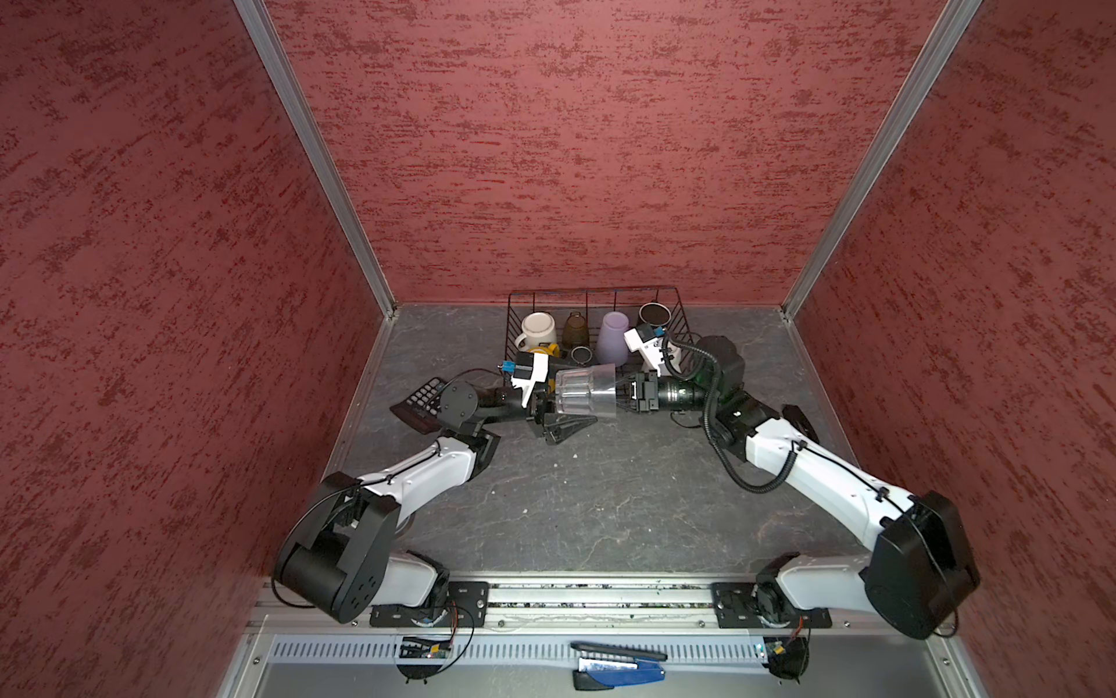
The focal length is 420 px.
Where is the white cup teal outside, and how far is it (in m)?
(582, 353), 0.956 m
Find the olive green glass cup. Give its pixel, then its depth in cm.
(575, 330), 105.4 cm
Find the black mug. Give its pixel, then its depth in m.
(658, 313), 1.064 m
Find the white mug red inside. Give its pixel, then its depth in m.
(537, 328), 1.046 m
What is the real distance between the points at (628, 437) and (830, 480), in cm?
51.4
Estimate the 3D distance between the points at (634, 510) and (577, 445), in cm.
18.6
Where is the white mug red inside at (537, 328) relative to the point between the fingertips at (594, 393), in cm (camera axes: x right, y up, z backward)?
-11.9, 11.7, -39.0
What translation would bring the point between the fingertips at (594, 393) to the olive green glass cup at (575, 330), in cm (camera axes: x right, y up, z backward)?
-2.5, 11.4, -39.8
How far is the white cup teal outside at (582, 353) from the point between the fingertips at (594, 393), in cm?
30.5
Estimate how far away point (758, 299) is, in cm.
127.5
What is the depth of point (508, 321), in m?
1.055
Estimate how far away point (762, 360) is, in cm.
112.9
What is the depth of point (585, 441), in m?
0.965
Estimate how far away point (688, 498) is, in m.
0.886
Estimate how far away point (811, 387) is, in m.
1.098
